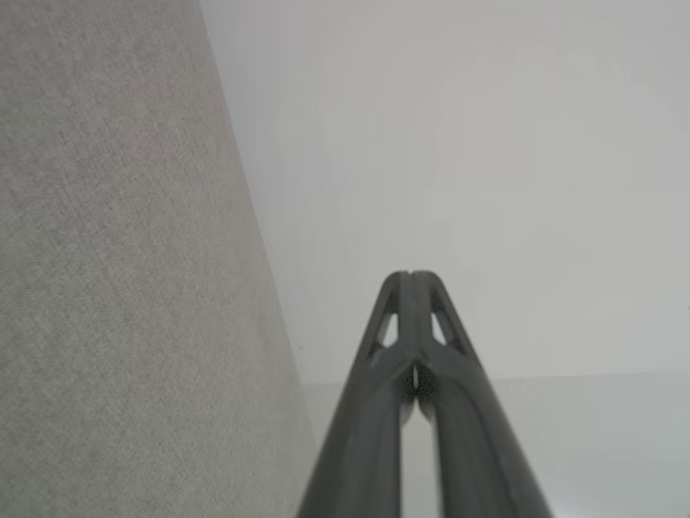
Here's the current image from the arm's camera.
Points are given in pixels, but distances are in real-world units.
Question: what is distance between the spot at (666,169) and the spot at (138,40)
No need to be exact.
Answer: 21 in.

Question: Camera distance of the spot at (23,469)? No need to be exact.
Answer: 7 in.

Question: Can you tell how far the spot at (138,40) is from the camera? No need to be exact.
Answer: 10 in.

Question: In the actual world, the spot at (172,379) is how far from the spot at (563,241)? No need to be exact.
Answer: 19 in.

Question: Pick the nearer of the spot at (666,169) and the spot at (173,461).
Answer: The spot at (173,461).

